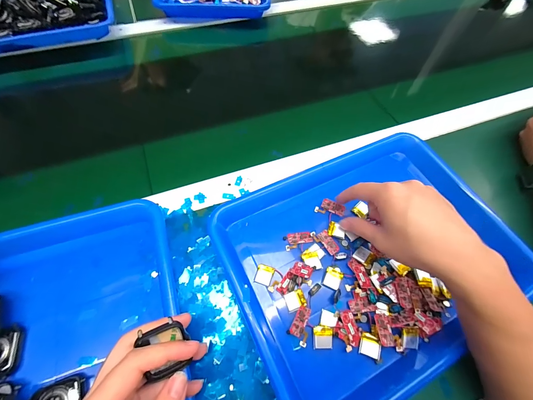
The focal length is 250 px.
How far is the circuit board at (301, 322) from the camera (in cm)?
26.1
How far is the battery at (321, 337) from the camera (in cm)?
25.4
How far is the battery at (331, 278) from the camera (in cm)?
28.3
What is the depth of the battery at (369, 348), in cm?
25.3
